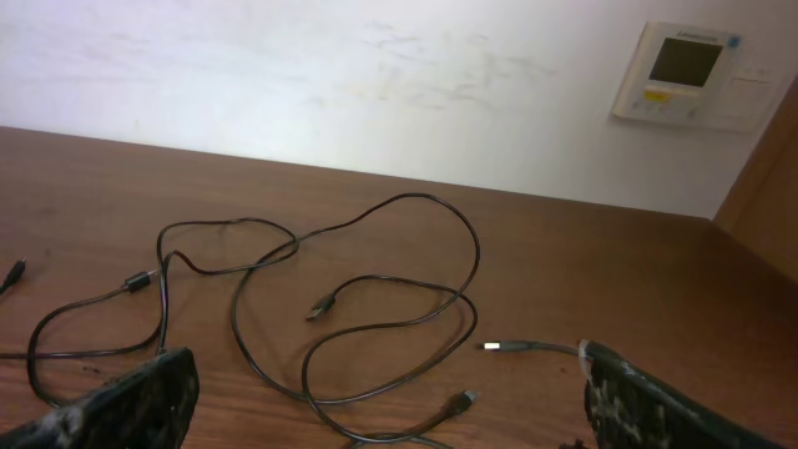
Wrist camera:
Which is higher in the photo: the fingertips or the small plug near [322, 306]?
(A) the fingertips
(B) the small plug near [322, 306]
B
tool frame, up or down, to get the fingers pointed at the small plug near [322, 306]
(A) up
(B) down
B
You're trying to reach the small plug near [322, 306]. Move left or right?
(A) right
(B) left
B
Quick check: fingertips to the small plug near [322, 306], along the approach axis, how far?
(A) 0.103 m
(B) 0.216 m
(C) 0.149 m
B
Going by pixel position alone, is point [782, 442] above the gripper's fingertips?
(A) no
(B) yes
A
